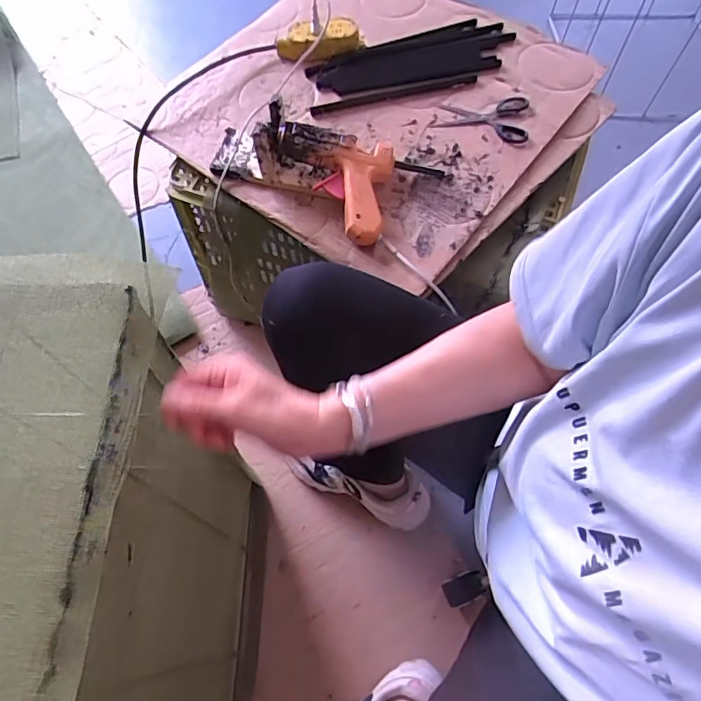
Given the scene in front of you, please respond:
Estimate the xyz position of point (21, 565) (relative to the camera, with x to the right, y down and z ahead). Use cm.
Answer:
(-19.9, 13.0, 31.6)

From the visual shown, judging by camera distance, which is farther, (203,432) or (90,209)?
(90,209)

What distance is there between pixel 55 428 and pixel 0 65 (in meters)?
1.353

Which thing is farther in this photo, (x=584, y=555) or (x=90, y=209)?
(x=90, y=209)

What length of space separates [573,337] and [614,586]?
0.499 feet

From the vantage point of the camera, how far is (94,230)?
1106mm

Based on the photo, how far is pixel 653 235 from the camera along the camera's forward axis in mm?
268

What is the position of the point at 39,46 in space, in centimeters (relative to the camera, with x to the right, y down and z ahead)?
(-82.6, -80.7, 139.6)

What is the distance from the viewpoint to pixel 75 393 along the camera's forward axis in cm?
36.6

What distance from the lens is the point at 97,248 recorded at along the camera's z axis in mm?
1100

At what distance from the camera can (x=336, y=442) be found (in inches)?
15.61

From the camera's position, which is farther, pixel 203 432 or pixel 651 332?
pixel 203 432

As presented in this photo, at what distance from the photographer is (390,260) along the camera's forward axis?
67.9cm

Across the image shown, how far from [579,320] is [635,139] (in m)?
1.151

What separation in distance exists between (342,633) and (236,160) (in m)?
0.721

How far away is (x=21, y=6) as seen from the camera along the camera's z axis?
1.501 m

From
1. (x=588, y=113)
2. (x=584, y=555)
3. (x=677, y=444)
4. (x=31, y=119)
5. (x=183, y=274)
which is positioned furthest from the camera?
(x=31, y=119)

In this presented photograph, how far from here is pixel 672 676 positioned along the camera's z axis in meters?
0.265

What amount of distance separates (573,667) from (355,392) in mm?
229

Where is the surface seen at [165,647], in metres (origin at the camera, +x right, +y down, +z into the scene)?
(-0.166, 0.267, 0.468)

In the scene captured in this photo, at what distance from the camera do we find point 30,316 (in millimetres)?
393

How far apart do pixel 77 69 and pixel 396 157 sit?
106.1 cm

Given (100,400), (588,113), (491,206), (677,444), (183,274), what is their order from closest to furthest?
(677,444)
(100,400)
(491,206)
(588,113)
(183,274)
